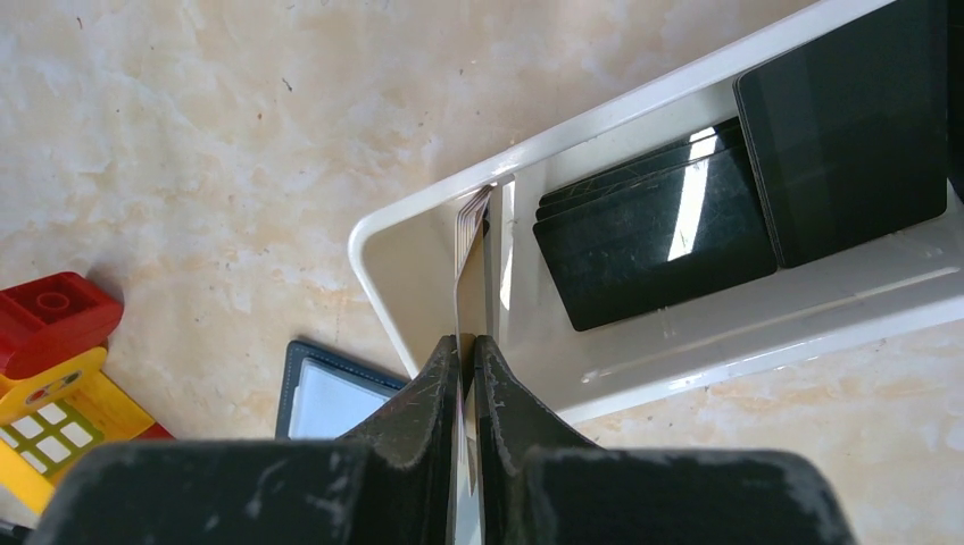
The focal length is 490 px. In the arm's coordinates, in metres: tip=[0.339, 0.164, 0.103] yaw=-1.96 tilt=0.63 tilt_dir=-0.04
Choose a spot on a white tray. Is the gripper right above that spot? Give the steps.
White tray: pixel (381, 273)
Spot straight below the gripper: (512, 276)
Offset right in the image ≈ -0.039 m
Offset up in the image ≈ 0.013 m
Image right, in the arm's axes = (cos(yaw), sin(yaw)) = (cos(-1.96), sin(-1.96)) = (-0.379, -0.925)
Image up, in the arm's axes = (-sin(yaw), cos(yaw)) = (0.925, -0.379)
Move = offset right × image right + offset up × image up = -0.039 × (-0.379, -0.925) + 0.013 × (0.925, -0.379) = (0.027, 0.031) m
Goal = tip + move = (0.339, 0.164) + (0.027, 0.031) = (0.366, 0.195) m
Length of the move = √(0.027² + 0.031²) = 0.041 m
Lined up (within 0.02 m)? 0.041 ≥ 0.02, so no
